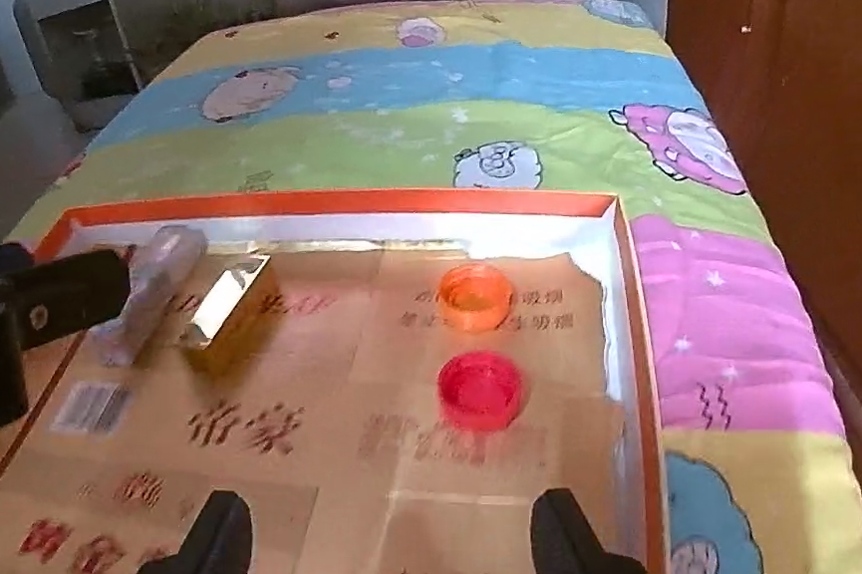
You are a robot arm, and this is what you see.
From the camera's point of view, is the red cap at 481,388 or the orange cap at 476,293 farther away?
The orange cap.

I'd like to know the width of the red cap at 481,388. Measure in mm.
31 mm.

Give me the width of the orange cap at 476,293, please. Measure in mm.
32 mm.

